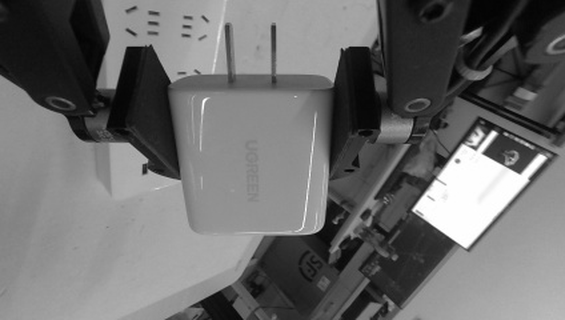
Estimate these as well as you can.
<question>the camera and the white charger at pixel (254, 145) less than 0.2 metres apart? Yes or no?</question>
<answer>Yes</answer>
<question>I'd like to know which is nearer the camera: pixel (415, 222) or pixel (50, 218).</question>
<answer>Going with pixel (50, 218).</answer>
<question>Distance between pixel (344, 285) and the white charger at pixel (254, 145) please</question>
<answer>Around 2.85 metres, point to point.</answer>
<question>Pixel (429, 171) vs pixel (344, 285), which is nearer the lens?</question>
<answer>That would be pixel (429, 171).</answer>
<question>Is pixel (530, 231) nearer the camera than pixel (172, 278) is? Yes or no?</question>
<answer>No</answer>
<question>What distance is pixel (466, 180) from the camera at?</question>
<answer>1.50 metres.</answer>
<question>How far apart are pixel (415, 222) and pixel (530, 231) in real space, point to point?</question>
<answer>1.49 metres or so.</answer>
